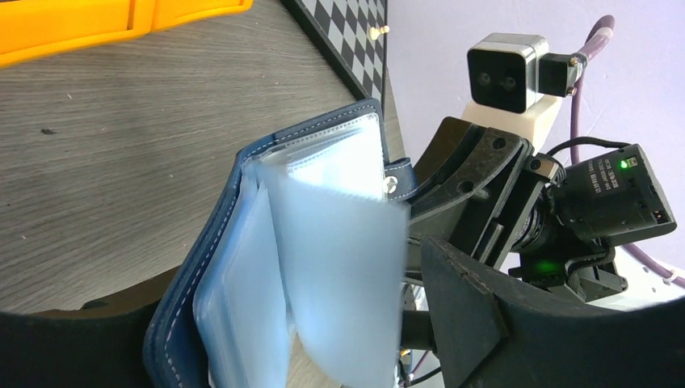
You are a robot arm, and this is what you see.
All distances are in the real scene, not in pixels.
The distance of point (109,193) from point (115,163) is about two centimetres.
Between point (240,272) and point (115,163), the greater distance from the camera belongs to point (115,163).
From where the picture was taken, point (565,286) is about twenty-seven centimetres away.
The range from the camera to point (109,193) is twenty-two centimetres.
